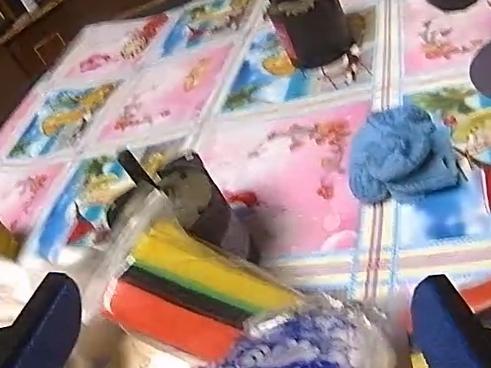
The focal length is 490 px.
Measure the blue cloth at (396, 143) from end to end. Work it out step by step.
Real span ≈ 4.9 cm
Edge pixels: (389, 110), (408, 199)
Apparent span = sqrt((408 - 389)^2 + (199 - 110)^2) = 91 px
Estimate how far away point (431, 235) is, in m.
0.233
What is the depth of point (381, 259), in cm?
23.6
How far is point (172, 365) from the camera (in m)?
0.218
